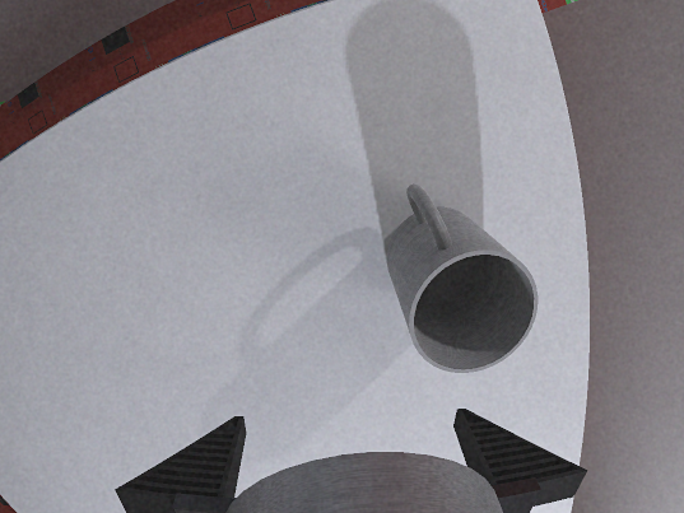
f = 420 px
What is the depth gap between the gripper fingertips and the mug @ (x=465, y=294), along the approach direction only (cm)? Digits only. 20.9
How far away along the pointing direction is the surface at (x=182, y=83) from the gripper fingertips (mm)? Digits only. 224
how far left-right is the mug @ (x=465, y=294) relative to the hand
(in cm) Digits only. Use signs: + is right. 11.9
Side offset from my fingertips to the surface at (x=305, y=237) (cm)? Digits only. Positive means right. -2.3
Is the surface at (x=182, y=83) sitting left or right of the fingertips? left
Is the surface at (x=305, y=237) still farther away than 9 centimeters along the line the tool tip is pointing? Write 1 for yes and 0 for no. 1
